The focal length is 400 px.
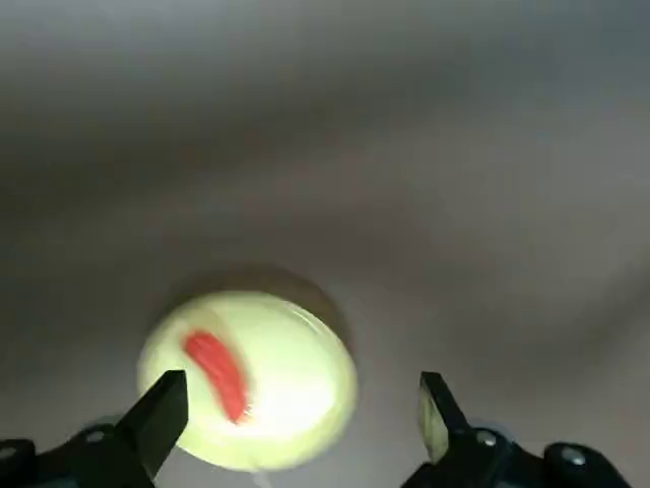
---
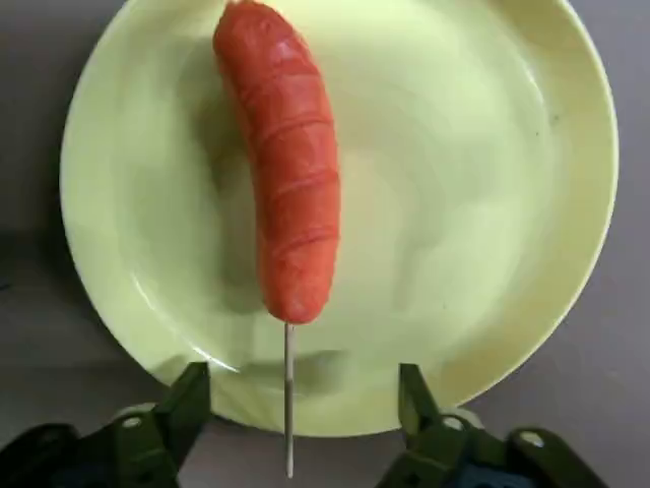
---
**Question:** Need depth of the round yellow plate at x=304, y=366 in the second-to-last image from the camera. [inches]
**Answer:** 14.6

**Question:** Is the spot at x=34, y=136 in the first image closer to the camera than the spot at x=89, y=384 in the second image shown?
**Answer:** No.

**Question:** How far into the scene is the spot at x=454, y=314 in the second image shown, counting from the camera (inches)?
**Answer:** 6.7

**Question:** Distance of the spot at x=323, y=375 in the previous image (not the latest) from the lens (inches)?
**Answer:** 14.7

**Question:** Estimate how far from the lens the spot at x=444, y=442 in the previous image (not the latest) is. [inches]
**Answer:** 4.2

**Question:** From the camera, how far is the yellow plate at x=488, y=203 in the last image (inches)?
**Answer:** 5.9

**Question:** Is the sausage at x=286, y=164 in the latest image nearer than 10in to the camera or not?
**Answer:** Yes.

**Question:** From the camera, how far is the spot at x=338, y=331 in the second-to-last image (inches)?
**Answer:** 14.2

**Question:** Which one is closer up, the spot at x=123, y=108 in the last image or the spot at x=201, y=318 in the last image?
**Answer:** spot at x=123, y=108 in the last image

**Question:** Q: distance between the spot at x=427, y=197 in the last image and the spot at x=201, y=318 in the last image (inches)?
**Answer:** 4.0

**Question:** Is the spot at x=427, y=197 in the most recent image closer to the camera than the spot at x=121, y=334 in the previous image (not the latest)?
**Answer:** Yes.

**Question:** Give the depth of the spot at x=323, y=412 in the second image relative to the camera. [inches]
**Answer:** 6.9

